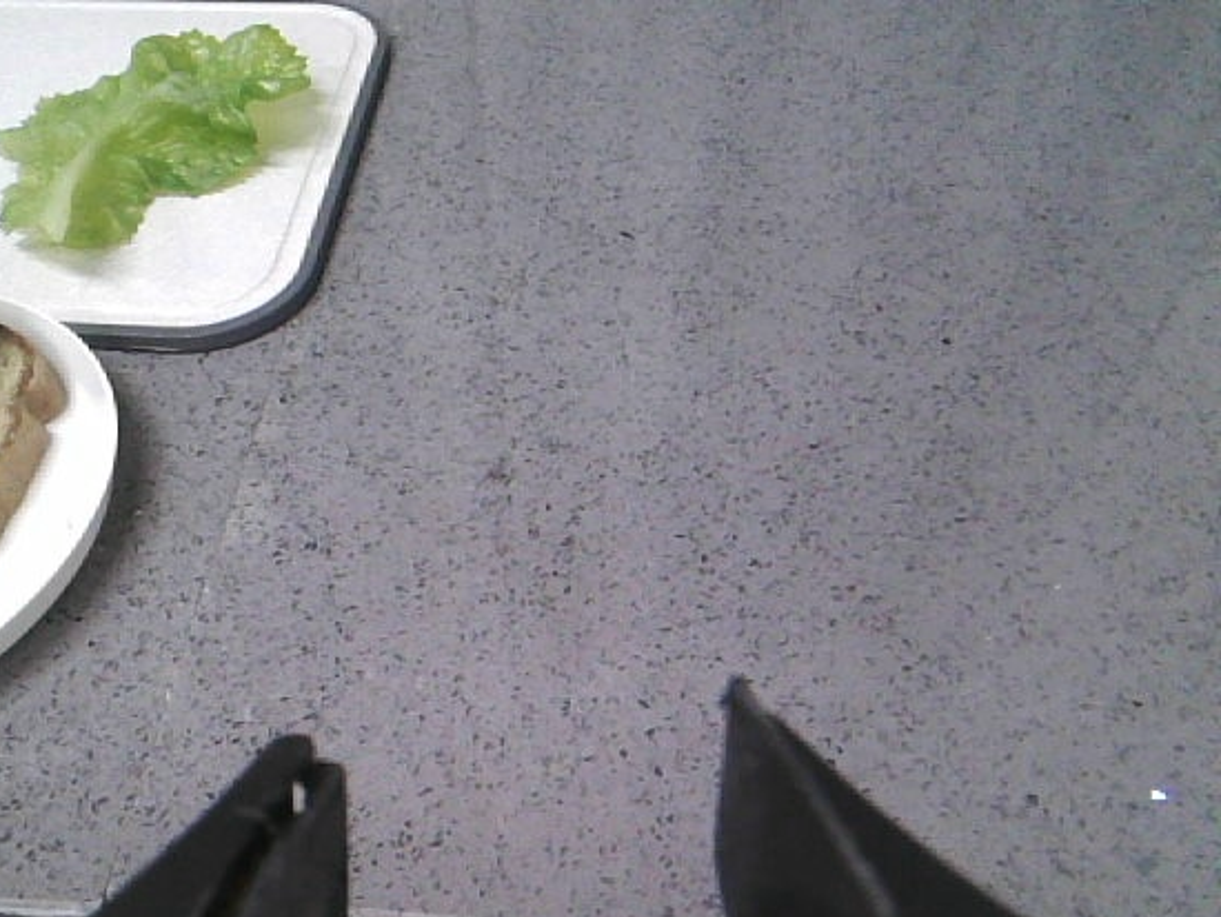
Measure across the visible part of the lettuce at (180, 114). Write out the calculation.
Real size ≈ 13.9 cm
Opposite edges: (1, 212), (296, 52)
Size in the image = √((296 − 1)² + (212 − 52)²) = 336 px
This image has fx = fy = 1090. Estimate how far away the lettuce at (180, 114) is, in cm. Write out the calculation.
Depth = focal length × real size / size in the image = 1090 × 13.9 / 336 = 45.1 cm
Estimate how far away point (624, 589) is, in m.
0.326
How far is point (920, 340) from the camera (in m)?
0.388
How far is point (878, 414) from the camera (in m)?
0.367
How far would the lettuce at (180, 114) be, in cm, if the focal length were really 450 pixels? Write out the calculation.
Depth = focal length × real size / size in the image = 450 × 13.9 / 336 = 18.6 cm
